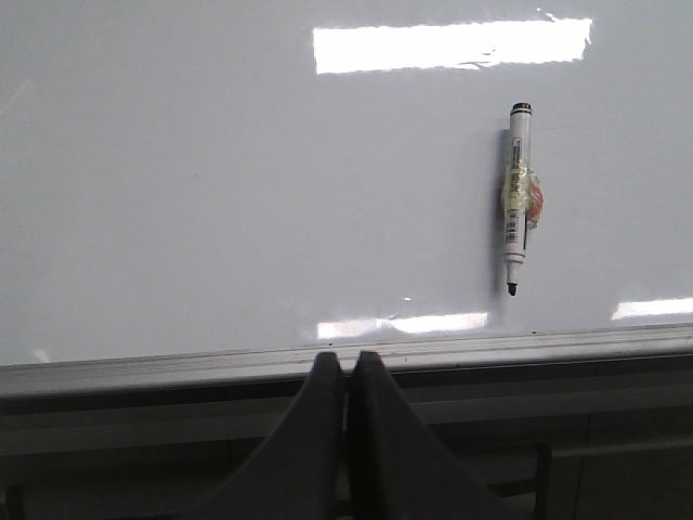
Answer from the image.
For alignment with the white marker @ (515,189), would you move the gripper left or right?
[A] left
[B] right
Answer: B
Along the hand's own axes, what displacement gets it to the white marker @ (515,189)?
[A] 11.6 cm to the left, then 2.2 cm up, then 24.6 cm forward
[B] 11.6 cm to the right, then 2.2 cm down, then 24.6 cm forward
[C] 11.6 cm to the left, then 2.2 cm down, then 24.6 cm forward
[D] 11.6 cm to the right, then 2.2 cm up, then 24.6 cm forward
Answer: B
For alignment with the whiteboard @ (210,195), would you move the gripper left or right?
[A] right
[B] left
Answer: B
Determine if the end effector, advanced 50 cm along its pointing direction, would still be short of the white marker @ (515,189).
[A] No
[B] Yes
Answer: A
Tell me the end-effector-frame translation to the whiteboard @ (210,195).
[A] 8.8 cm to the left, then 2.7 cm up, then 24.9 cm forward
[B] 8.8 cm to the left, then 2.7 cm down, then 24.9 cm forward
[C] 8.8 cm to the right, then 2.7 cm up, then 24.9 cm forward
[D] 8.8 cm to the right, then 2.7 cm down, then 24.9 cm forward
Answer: B
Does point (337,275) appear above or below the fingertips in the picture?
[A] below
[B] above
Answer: B
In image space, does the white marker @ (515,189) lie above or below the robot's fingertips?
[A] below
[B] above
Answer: B
